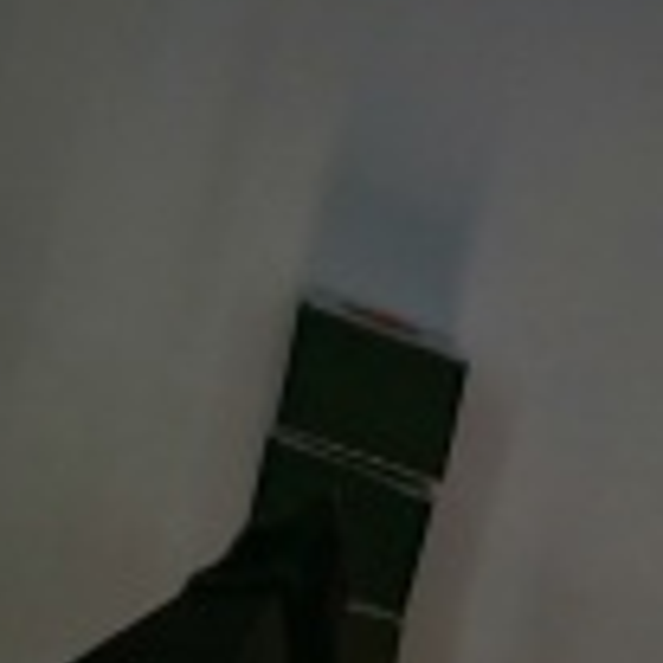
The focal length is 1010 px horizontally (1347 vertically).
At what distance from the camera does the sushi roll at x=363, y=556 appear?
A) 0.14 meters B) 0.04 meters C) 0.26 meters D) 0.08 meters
C
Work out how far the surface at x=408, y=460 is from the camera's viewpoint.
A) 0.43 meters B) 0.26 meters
B
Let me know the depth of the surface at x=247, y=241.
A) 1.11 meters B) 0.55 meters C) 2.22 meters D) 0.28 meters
D
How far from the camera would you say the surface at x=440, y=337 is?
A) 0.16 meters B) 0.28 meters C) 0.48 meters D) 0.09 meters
B
